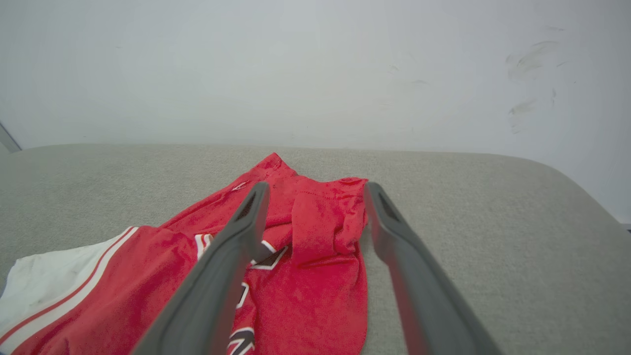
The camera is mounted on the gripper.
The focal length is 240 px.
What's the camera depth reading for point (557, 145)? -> 49.0 cm
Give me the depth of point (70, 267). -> 20.9 cm
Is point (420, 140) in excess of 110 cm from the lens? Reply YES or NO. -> NO
